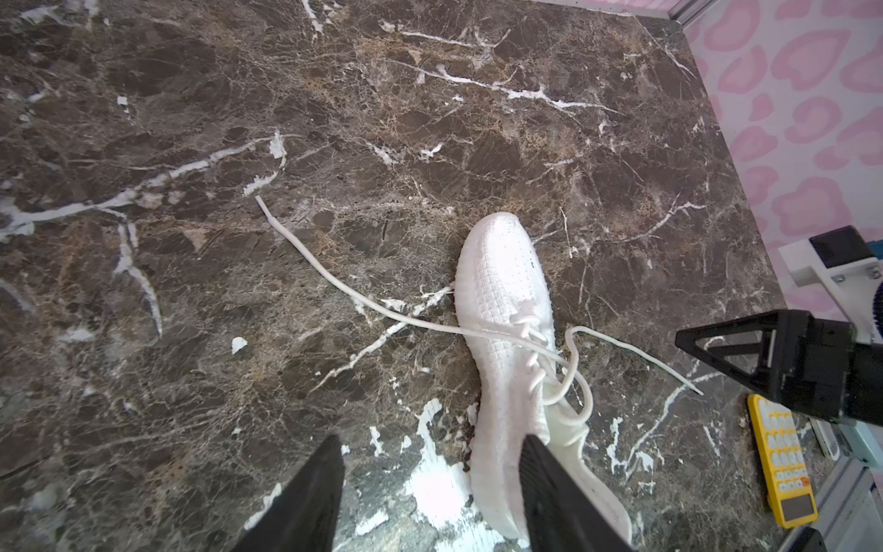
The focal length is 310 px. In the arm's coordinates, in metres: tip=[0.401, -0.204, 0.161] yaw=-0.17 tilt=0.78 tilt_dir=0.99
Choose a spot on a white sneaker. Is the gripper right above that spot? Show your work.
White sneaker: at (501, 292)
Spot straight below the gripper: (351, 397)
Gap right in the picture: about 0.107 m
Gap up in the picture: about 0.072 m
Picture right, in the arm's axes = (cos(yaw), sin(yaw)) = (cos(-0.17), sin(-0.17)) = (0.986, -0.169)
Picture up, in the arm's axes = (-sin(yaw), cos(yaw)) = (0.169, 0.986)
Move = gap right * picture right + gap up * picture up = 0.107 * (0.986, -0.169) + 0.072 * (0.169, 0.986) = (0.118, 0.053) m
Goal = tip + move = (0.401, -0.204) + (0.118, 0.053) = (0.519, -0.151) m
Length of the move = sqrt(0.118^2 + 0.053^2) = 0.129 m
Lined up (within 0.02 m)? 0.129 >= 0.02, so no
